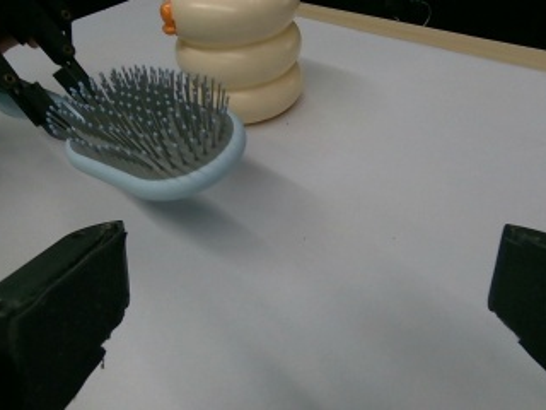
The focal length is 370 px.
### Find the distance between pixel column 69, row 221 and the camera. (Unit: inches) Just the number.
9.9

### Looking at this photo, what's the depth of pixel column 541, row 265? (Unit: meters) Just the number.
0.075

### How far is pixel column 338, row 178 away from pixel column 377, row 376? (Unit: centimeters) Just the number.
13.2

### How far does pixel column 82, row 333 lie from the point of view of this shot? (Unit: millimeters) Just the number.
67

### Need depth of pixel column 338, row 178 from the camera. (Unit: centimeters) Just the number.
25.5

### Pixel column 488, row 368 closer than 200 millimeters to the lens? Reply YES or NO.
YES

